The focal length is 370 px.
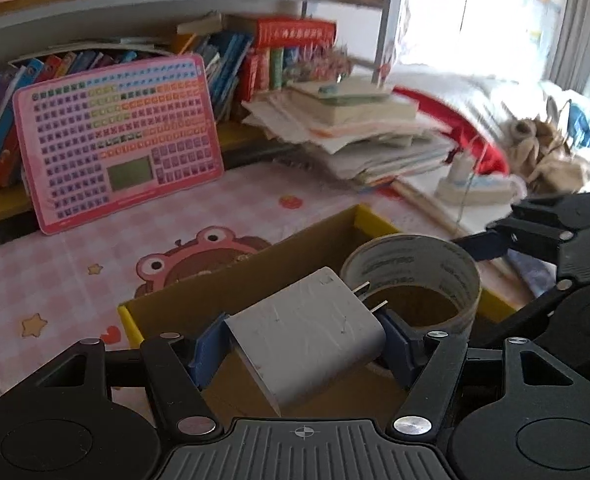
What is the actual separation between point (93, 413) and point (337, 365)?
8.0 cm

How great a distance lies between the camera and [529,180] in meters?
1.412

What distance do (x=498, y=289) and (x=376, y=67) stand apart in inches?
21.68

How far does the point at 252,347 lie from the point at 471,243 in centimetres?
15.2

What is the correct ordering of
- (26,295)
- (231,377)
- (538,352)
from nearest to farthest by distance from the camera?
1. (538,352)
2. (231,377)
3. (26,295)

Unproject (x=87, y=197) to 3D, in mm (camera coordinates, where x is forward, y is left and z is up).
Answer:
(467, 299, 58)

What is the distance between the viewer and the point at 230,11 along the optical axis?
692mm

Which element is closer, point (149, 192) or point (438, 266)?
point (438, 266)

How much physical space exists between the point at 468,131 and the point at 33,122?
44.55 inches

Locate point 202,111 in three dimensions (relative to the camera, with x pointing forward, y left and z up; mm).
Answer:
(560, 152, 208)

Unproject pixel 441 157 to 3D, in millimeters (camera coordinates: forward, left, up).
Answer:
(652, -279, 156)

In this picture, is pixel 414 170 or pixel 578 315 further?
pixel 414 170

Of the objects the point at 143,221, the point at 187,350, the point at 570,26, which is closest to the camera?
the point at 187,350

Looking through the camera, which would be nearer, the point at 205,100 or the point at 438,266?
the point at 438,266

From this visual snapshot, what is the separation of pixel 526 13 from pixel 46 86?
8.203 feet

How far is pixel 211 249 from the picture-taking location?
457 millimetres

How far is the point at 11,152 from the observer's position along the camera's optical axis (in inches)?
17.01

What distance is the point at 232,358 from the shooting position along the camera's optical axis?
1.081ft

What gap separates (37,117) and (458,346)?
1.791ft

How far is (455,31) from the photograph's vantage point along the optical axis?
1.315 m

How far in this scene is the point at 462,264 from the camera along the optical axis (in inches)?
8.04

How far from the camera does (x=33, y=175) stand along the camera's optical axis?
16.17 inches

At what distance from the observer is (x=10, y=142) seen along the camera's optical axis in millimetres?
424
